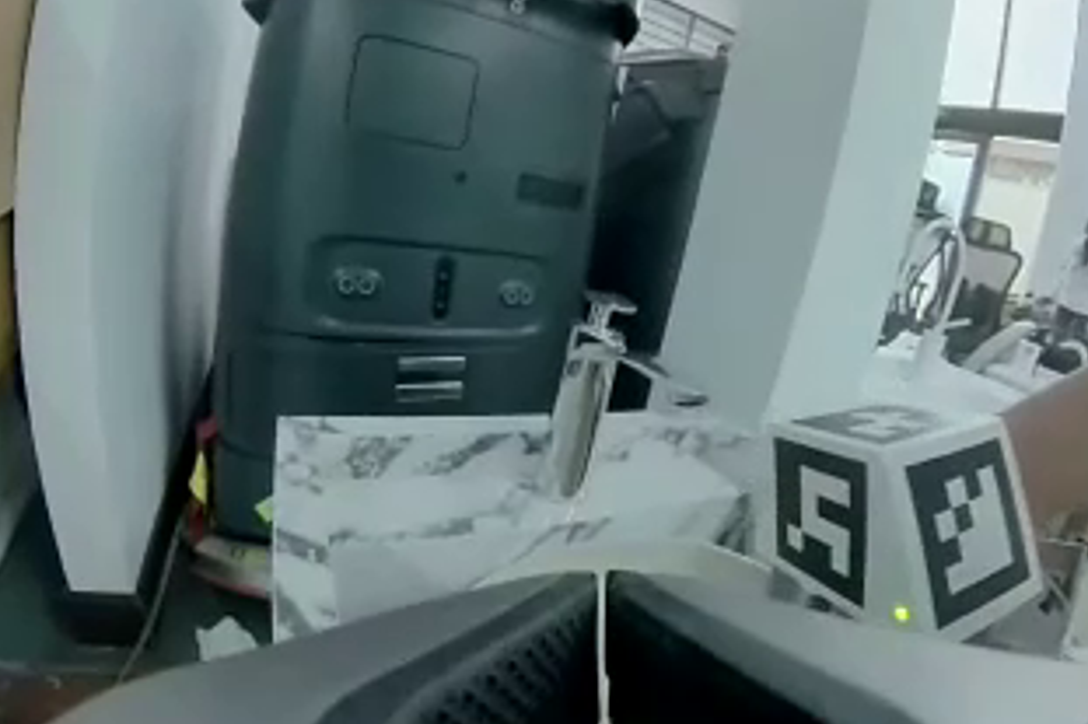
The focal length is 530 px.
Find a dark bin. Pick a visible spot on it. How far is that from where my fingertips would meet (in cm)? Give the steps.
Where the fingertips would meet: pixel (638, 555), depth ≈ 11.0 cm
Dark bin: pixel (432, 201), depth ≈ 69.2 cm
Ahead = object depth − fingertip depth = 69.2 − 11.0 = 58.2 cm
Right of the fingertips ≈ -24.0 cm
Down from the fingertips ≈ -20.6 cm
Total distance = √(ahead² + right² + down²) = √(58.2² + (-24.0)² + (-20.6)²) = 66.2 cm
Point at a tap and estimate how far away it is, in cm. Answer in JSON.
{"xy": [578, 393], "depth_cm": 41.7}
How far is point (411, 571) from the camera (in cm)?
33.7
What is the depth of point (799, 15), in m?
0.663
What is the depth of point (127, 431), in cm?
56.1
